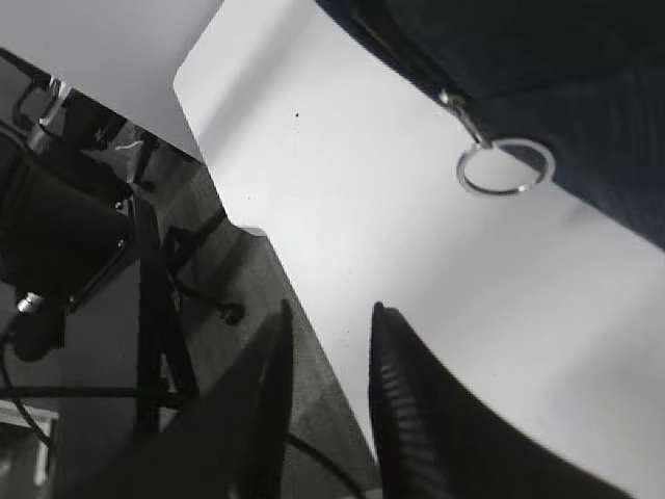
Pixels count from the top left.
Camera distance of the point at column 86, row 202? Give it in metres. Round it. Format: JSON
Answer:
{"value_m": 0.46}
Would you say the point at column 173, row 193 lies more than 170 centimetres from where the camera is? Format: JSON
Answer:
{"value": true}
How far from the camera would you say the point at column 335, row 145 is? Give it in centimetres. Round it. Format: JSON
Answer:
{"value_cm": 36}
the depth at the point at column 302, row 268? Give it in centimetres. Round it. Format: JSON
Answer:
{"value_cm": 32}
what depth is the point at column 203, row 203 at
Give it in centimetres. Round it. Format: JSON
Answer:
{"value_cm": 254}
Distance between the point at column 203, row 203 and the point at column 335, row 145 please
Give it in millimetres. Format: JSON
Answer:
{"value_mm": 2278}
